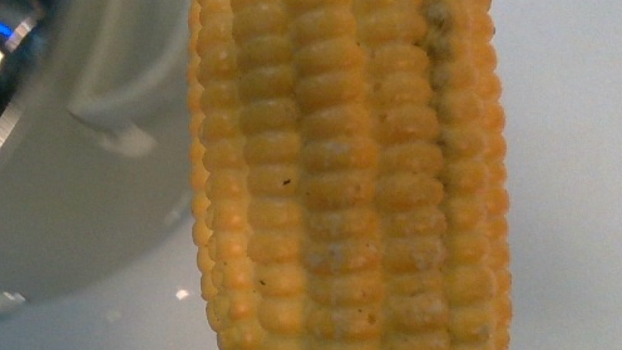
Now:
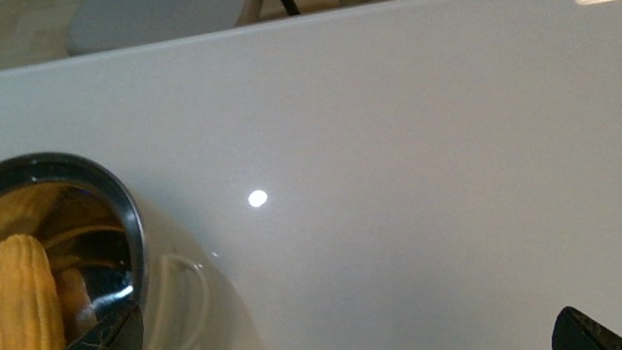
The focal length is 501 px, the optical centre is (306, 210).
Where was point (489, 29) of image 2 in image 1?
out of view
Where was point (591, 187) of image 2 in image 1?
out of view
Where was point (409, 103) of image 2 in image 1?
out of view
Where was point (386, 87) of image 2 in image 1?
out of view
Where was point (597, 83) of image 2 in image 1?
out of view
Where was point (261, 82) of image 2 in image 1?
out of view
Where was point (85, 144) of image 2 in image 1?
out of view
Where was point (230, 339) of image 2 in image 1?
hidden
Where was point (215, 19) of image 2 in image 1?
out of view
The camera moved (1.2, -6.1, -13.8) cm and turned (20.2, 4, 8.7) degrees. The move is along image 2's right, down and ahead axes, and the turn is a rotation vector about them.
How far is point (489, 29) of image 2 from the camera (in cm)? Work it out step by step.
Match in image 1: out of view, so can't triangulate
Depth by eye ≈ 52.7 cm
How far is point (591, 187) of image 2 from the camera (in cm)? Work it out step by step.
Match in image 1: out of view, so can't triangulate
Depth by eye ≈ 42.3 cm
